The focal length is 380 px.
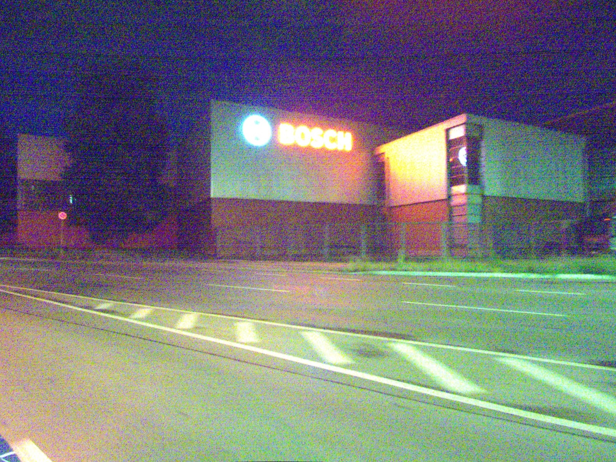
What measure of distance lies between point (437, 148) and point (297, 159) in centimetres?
1075

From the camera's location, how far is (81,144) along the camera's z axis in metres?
29.5

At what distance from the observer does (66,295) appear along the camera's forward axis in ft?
31.7

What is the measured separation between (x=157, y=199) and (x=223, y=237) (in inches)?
316

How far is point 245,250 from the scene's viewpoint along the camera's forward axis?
1158 inches

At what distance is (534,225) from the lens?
2510 centimetres

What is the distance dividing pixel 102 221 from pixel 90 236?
7.28 m

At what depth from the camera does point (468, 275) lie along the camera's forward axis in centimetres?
1468

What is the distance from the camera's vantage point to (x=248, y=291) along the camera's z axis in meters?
10.5

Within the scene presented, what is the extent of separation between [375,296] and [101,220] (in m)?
30.5

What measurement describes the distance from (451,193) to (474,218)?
225 cm

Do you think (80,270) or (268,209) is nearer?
(80,270)

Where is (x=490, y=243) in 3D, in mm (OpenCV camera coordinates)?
(12463, 798, 27412)

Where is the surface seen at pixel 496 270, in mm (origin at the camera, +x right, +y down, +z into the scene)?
(6943, 1399, 14761)

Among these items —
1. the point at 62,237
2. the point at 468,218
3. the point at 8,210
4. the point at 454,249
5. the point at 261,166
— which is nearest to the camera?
the point at 454,249

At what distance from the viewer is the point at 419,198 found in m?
30.3

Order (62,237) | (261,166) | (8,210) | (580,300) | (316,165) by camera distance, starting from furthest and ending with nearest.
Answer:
(8,210)
(62,237)
(316,165)
(261,166)
(580,300)

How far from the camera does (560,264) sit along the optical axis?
1491 centimetres

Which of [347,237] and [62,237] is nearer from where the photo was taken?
[347,237]

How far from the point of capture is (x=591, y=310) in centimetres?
774

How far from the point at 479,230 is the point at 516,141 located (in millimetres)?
8254

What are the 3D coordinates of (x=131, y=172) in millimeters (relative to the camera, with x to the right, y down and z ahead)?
(-14653, -4730, 30917)

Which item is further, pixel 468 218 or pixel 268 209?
pixel 268 209
